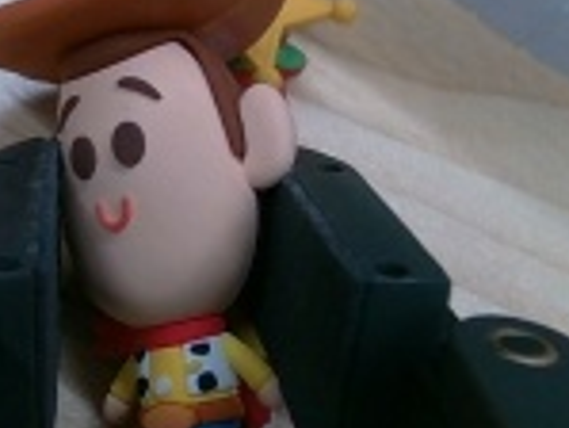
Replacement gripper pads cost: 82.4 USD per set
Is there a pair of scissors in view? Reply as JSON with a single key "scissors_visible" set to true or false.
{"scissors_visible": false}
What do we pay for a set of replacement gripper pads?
A set of replacement gripper pads costs 82.4 USD.
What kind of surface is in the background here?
Cream-colored, cloth-like surface
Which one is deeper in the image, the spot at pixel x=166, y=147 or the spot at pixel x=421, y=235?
spot at pixel x=421, y=235
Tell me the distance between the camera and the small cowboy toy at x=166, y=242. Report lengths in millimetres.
87
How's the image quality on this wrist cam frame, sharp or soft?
Soft and slightly blurry
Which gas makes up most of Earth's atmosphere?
Nitrogen makes up most of Earth's atmosphere, at about 78 percent.
